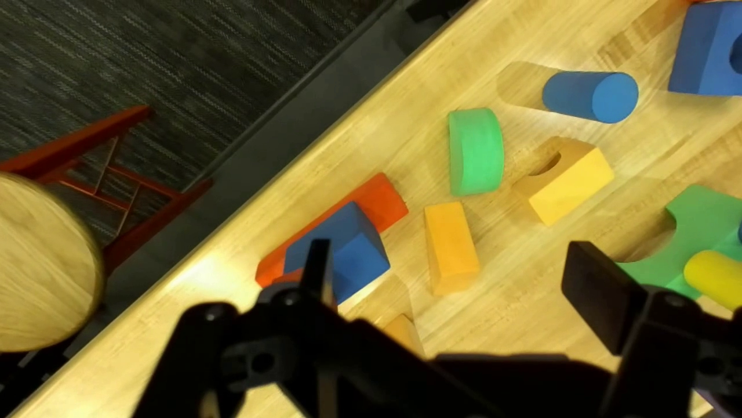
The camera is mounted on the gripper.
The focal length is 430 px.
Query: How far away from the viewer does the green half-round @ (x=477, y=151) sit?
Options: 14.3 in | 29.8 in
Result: 14.3 in
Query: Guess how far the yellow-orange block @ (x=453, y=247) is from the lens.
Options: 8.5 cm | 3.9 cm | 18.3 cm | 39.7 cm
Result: 39.7 cm
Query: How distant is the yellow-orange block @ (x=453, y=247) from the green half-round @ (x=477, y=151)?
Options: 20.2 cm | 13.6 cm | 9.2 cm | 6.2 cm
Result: 9.2 cm
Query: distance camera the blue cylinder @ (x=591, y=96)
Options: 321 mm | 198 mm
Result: 321 mm
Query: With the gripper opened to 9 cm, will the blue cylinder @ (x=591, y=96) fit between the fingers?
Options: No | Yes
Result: Yes
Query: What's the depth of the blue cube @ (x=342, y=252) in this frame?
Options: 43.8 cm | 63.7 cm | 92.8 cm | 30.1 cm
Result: 30.1 cm
